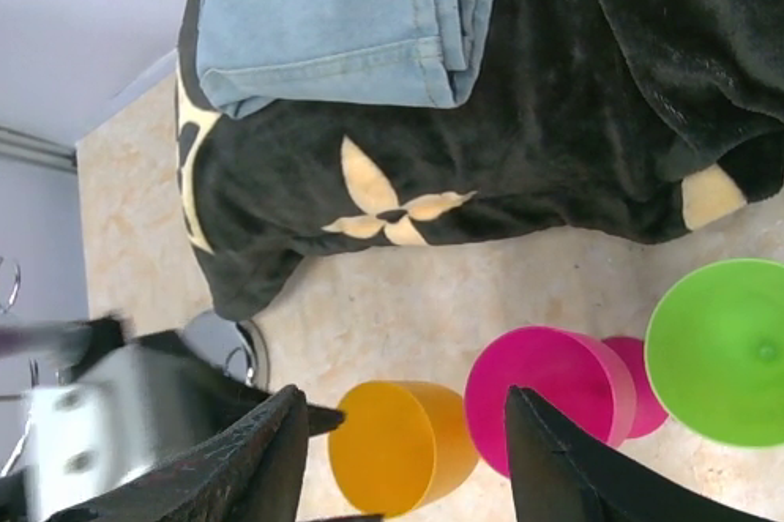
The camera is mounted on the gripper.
distance from fingertips to the light blue cloth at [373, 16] (cm)?
24.5 cm
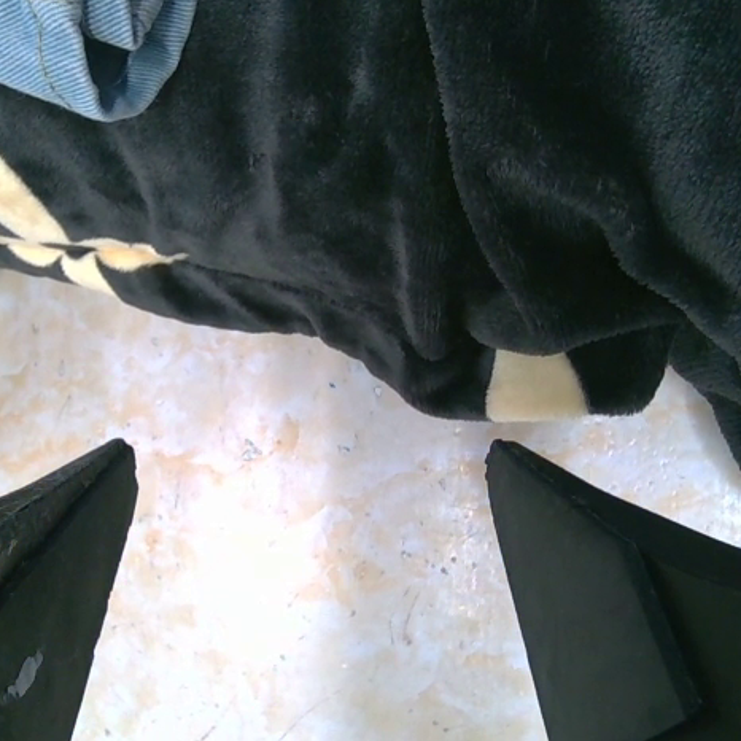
distance from fingertips to the light blue cloth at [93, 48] (cm)?
11.4 cm
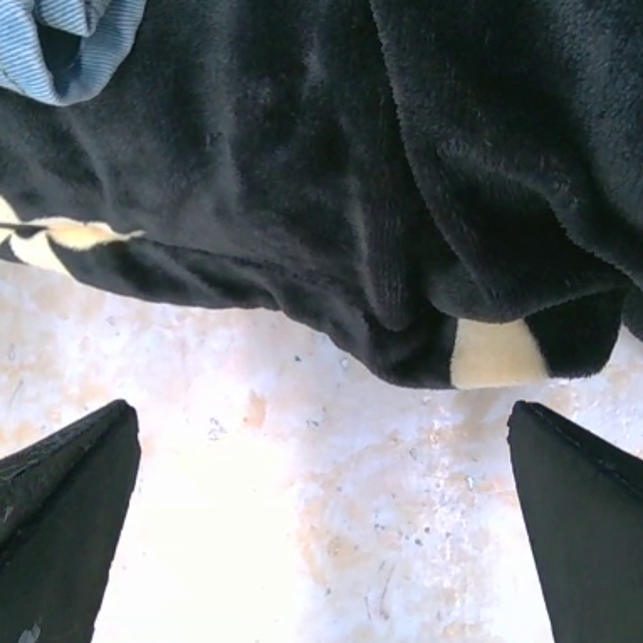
distance from fingertips to the light blue cloth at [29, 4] (cm)?
12.0 cm
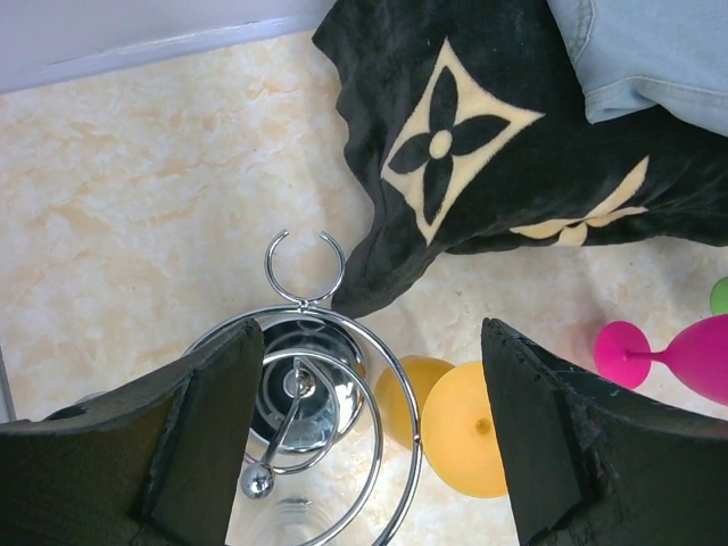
distance from fingertips to the light blue cloth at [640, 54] (cm)?
31.7 cm
